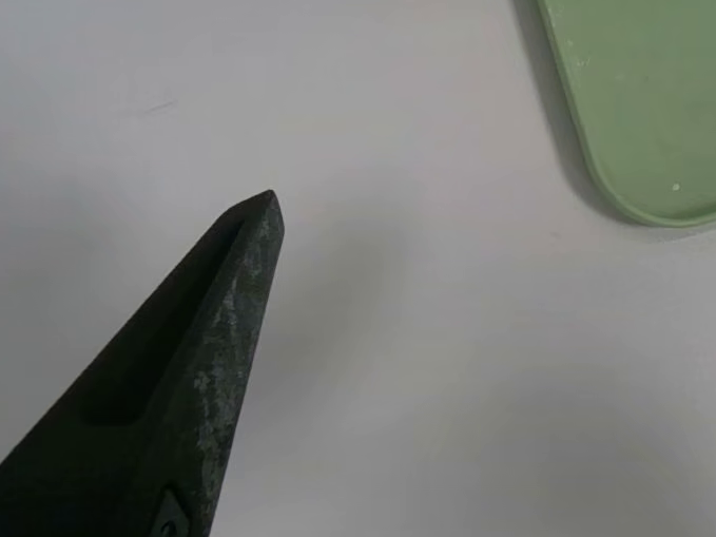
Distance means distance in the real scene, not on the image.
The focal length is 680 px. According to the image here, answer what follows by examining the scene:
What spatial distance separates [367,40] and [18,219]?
0.448ft

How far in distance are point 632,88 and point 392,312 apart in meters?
0.127

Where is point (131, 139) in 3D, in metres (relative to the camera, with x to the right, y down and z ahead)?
(-0.078, -0.046, 0.256)

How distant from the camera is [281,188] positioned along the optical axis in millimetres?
252

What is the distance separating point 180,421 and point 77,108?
204 millimetres

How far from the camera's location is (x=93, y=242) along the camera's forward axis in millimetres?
252

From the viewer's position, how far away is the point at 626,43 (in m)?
0.250

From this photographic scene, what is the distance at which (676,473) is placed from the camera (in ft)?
0.780

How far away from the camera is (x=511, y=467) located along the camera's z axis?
24.0cm

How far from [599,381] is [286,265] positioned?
0.398 ft

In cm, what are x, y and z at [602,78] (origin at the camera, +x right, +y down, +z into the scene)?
(9.5, -7.4, 24.9)

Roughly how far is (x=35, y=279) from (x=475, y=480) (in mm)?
166

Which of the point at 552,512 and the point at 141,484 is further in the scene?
the point at 552,512

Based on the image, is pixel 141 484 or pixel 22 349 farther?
pixel 22 349

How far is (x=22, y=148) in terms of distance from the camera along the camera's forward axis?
0.256 meters

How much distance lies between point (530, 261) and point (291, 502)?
0.389 ft

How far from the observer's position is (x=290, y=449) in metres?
0.243

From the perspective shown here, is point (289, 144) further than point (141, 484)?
Yes

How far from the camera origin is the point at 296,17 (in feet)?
0.847

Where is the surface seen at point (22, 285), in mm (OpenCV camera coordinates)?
(-111, 5, 252)

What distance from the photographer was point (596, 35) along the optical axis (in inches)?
9.87
